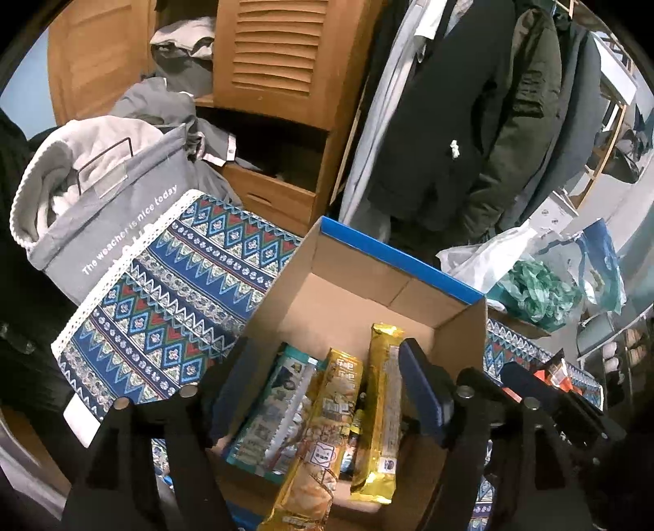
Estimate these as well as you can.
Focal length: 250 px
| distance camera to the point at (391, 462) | 7.3 in. |
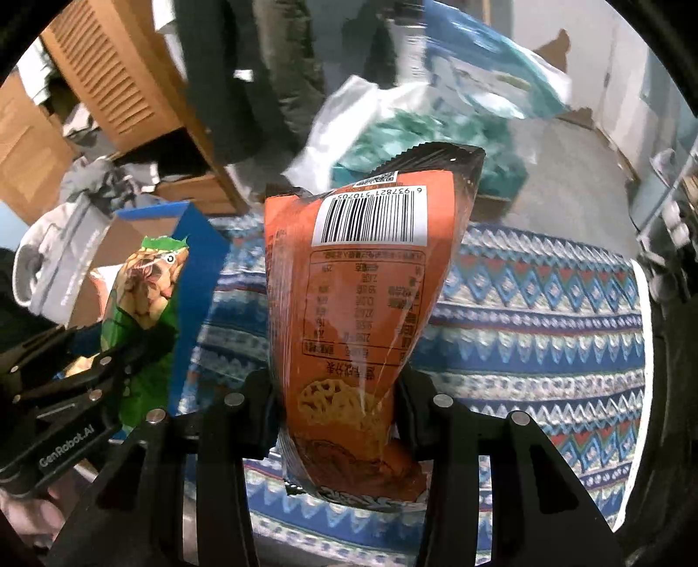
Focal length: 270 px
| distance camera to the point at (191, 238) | 11.8 in. |
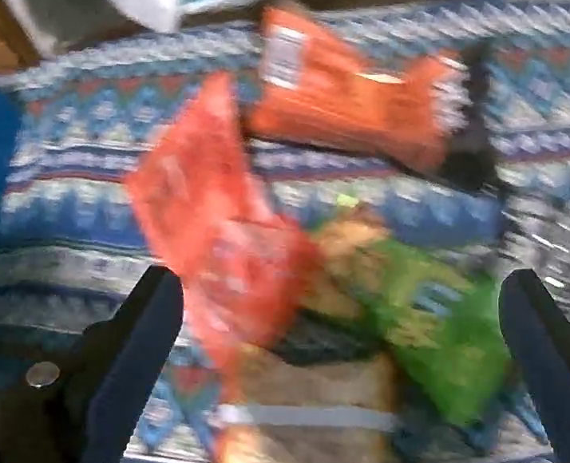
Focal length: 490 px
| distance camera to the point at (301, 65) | 10.2 in. |
